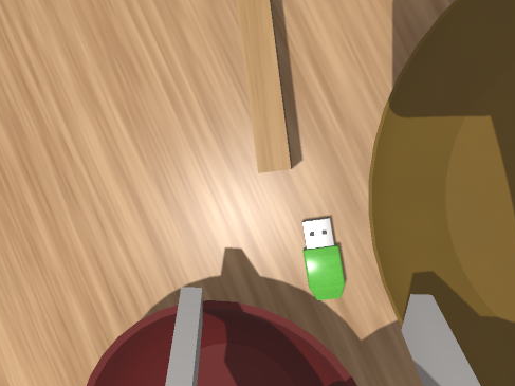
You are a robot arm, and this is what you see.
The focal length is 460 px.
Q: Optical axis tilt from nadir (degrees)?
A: 7°
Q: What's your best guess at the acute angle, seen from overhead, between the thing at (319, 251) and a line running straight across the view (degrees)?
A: 81°
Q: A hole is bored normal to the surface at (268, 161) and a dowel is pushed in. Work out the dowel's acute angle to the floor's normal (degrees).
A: 0°
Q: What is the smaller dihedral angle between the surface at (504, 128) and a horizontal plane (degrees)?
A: 0°
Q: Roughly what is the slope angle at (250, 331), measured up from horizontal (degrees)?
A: 43°
